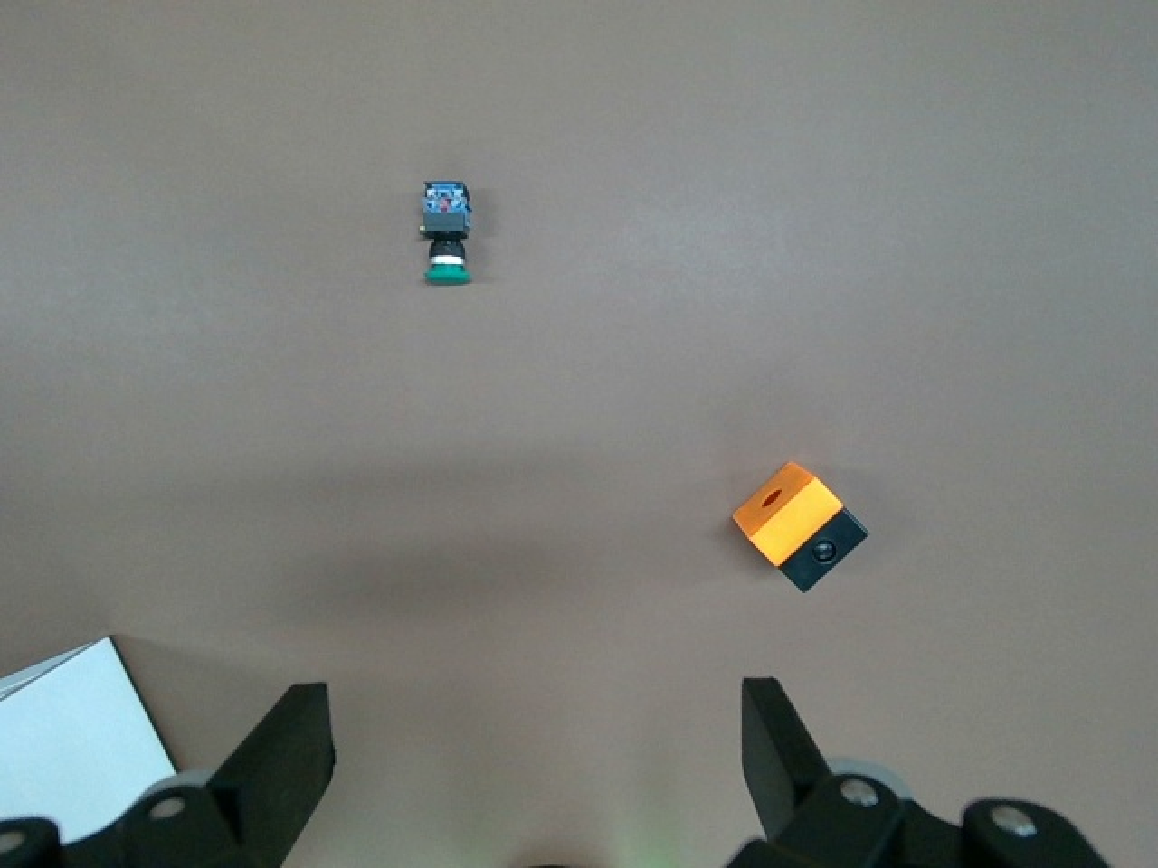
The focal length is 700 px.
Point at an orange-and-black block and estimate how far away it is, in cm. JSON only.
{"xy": [793, 519], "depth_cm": 55.0}
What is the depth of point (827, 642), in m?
0.64
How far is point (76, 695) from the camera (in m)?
0.59
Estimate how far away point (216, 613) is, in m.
0.65
